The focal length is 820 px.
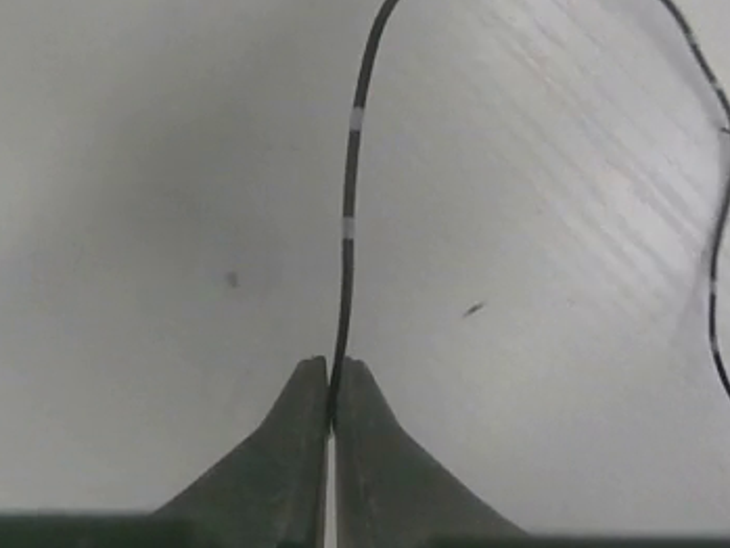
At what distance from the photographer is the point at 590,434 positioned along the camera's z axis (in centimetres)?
21.0

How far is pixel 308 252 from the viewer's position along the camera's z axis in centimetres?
20.1

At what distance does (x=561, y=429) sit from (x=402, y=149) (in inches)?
3.25

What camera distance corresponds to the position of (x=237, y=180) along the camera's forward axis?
19.6 centimetres

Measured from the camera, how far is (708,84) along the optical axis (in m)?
0.18

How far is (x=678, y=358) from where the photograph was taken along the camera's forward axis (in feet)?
0.67

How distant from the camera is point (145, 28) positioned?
0.616ft

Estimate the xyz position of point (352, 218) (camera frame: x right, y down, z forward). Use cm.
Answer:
(-0.3, -1.3, 19.8)

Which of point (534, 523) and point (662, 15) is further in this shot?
point (534, 523)

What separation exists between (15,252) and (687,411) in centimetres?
17.5

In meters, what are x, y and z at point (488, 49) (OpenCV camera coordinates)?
(0.028, -0.050, 0.185)

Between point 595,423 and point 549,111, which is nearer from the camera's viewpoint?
point 549,111

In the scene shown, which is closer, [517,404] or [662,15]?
[662,15]

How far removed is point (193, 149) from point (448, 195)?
62 mm

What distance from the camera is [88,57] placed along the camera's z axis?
190 mm

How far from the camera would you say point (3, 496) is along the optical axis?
225 mm

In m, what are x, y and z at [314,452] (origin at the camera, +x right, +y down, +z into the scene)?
(-0.006, 0.022, 0.101)

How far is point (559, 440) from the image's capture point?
211 mm

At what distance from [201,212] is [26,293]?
0.173ft

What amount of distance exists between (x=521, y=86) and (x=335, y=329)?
7.3 cm

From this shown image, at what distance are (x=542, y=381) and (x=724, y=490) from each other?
0.187ft
